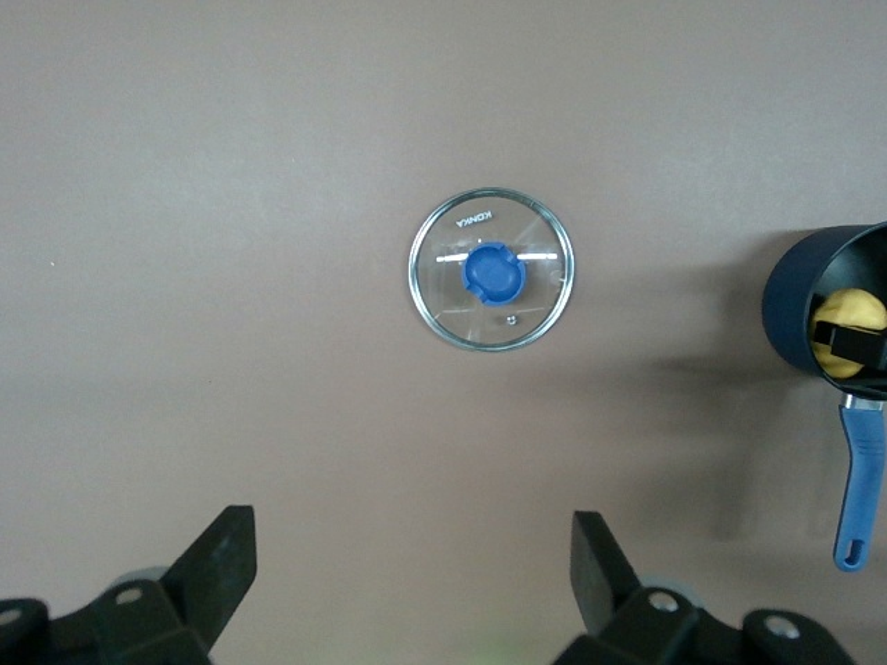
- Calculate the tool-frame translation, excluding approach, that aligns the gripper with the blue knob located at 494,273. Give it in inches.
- 2.1 inches to the right, 3.7 inches up
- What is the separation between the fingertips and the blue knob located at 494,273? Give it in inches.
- 14.8 inches
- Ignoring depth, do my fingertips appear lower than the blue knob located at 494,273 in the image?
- yes
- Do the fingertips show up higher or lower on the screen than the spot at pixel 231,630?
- higher
